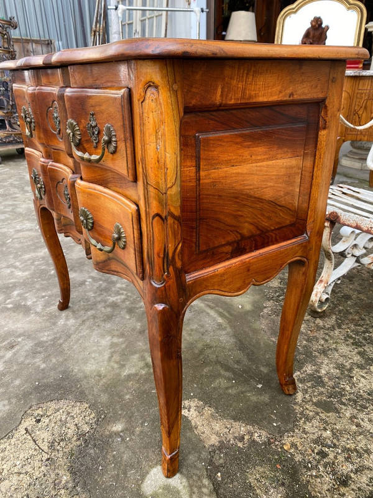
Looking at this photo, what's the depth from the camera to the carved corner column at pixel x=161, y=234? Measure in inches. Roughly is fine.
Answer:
37 in
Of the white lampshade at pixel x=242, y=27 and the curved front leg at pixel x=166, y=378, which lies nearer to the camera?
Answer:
the curved front leg
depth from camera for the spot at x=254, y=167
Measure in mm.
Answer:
1027 mm
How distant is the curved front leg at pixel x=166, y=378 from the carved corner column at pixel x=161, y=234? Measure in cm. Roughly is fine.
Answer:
34 cm
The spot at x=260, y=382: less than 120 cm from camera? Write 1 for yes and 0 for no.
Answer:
0
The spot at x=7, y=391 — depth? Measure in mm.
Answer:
1470 mm
